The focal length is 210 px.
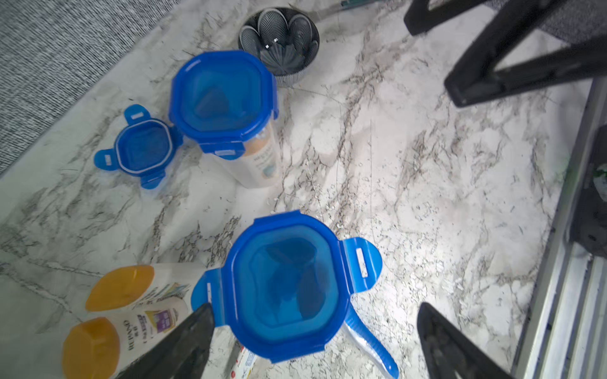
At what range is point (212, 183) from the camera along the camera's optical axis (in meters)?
0.297

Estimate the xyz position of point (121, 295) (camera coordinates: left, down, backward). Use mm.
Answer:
(141, 72, -158)

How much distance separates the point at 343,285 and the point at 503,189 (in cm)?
31.9

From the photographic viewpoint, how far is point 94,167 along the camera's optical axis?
0.970 feet

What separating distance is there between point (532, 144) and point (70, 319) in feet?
2.199

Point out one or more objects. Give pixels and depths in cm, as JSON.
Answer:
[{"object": "loose blue lid", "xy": [143, 147], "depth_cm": 30.3}]

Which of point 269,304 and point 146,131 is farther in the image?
point 146,131

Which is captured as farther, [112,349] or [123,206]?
[123,206]

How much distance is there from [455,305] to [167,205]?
395 millimetres

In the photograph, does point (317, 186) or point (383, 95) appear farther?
point (383, 95)

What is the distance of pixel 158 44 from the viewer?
35.2 centimetres

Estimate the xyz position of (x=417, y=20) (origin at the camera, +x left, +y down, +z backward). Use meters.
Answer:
(-0.075, -0.114, -0.149)

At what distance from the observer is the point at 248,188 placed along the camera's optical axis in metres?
0.296

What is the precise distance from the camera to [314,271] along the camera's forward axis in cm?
14.5

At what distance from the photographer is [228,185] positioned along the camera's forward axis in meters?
0.298

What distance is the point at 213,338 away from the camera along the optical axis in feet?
0.823

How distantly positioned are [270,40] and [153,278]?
334mm

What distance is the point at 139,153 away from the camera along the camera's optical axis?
30.1 centimetres
